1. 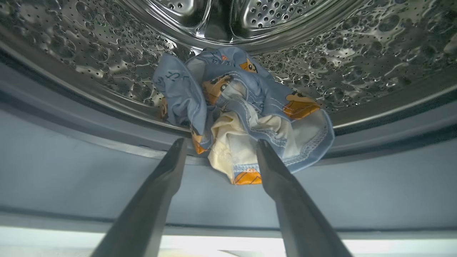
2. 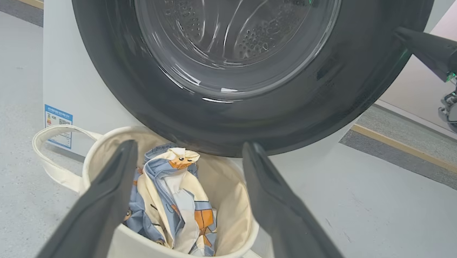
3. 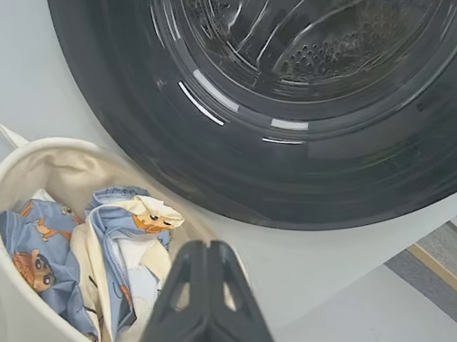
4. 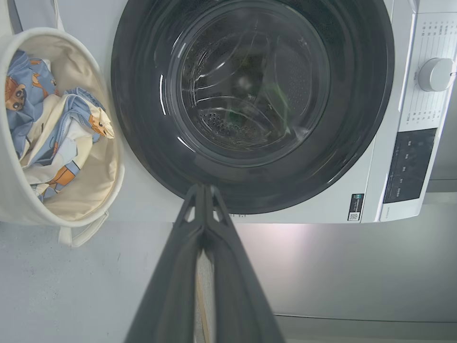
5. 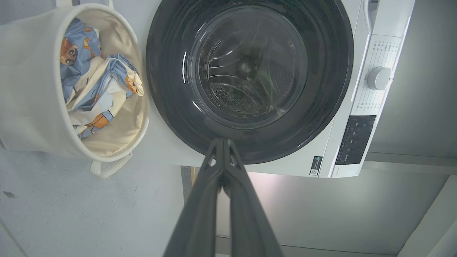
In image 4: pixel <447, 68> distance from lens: 43.6 cm.
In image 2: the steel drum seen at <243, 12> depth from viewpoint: 43.8 cm.
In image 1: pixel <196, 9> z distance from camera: 33.5 cm.
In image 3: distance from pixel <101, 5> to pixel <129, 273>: 26.7 cm.
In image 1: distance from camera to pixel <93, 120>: 14.0 cm.
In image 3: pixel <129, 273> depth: 42.5 cm.
